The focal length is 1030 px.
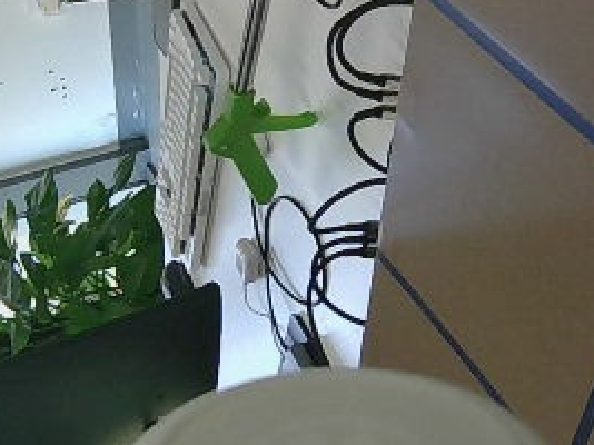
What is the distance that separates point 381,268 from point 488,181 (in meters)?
0.19

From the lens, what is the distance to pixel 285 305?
4.089ft

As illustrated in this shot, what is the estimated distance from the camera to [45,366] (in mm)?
962

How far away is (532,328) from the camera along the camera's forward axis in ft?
2.20

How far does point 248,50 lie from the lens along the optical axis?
3.111 ft

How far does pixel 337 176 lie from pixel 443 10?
0.40 meters

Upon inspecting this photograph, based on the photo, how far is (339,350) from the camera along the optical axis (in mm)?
1083

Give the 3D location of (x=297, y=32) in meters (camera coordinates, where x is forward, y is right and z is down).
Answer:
(1.014, 0.000, -0.186)

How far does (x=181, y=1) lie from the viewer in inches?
51.01

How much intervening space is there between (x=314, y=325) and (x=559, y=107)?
59.1 cm

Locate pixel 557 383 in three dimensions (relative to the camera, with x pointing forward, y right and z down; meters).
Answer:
(0.661, 0.164, 0.102)

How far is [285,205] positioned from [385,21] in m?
0.36

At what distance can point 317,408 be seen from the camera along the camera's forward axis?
0.434ft

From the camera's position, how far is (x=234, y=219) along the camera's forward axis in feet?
4.43

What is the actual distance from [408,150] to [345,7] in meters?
0.23

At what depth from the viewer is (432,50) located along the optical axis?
0.68 metres

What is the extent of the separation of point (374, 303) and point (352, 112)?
0.20 meters

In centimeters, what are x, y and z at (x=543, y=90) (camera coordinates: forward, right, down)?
(59.1, 14.0, -7.5)
